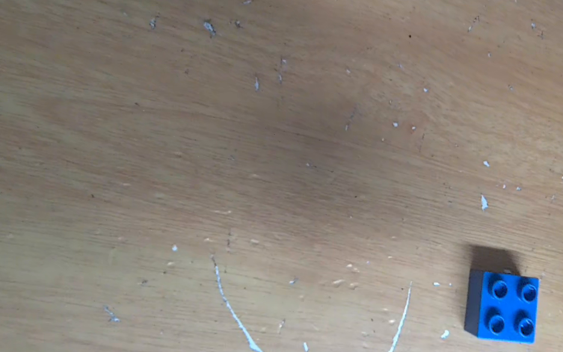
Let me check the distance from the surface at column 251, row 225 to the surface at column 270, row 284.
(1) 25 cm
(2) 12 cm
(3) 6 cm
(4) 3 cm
4
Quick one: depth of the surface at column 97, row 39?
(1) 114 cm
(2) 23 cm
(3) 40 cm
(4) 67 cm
2
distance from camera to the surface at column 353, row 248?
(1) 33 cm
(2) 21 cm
2
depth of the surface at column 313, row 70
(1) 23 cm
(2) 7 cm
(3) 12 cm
1
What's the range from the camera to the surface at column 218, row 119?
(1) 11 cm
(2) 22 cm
2
